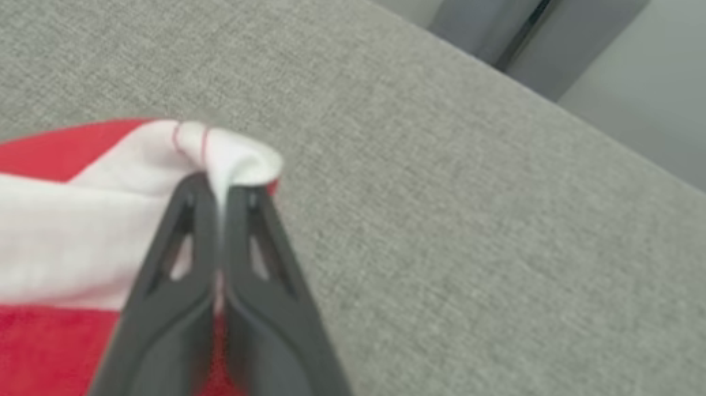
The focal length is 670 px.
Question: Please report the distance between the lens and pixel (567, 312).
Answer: 0.173 m

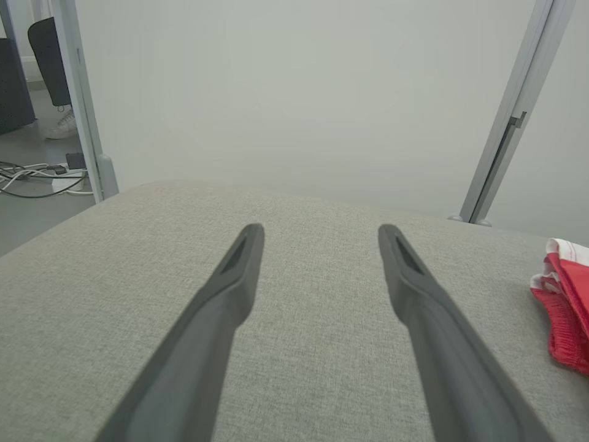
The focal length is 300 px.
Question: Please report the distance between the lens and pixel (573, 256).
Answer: 0.237 m

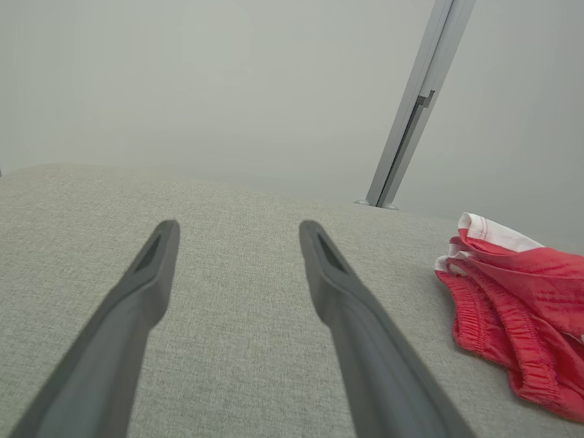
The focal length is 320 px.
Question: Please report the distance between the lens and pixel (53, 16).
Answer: 0.582 m

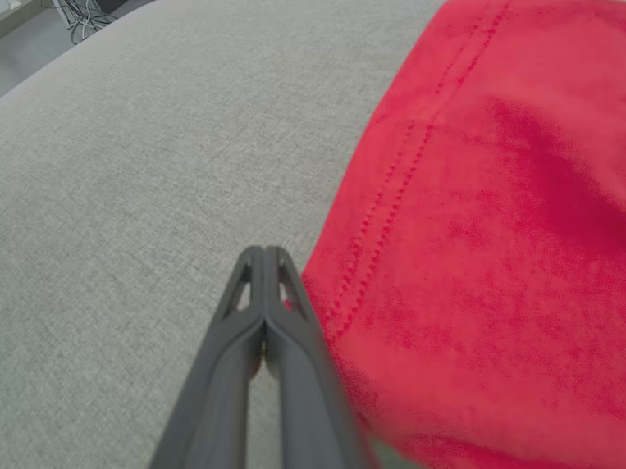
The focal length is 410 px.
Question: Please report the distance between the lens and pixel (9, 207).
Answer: 0.227 m

